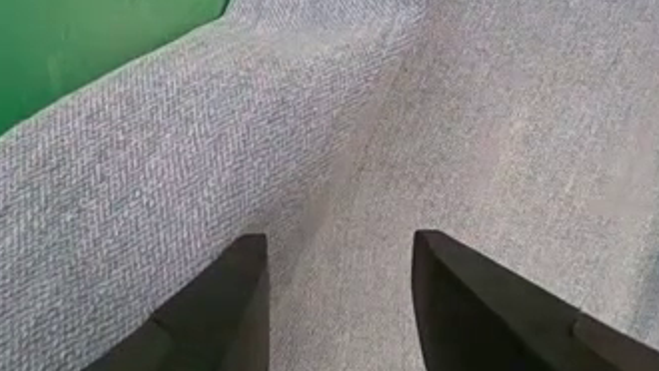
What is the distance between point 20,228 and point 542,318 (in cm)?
7.7

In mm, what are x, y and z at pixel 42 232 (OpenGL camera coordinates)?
(-46, -8, -102)

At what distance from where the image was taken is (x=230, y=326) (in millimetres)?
74

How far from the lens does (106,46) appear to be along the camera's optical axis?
0.14 meters

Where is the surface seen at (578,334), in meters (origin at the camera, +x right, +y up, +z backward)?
(0.026, -0.016, -0.073)

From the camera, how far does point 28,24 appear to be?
0.14 metres

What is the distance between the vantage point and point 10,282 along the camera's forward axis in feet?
0.32

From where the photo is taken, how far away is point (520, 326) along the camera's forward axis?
75 millimetres

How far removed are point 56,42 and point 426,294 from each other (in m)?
0.10

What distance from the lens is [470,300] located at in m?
0.08

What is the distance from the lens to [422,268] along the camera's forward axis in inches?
4.01

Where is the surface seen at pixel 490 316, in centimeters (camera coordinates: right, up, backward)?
(1.8, -1.5, -7.8)

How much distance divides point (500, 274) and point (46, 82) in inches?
3.99

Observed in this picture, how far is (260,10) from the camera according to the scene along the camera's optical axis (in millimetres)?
144

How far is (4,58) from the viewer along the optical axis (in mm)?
134

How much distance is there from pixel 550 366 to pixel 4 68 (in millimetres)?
121
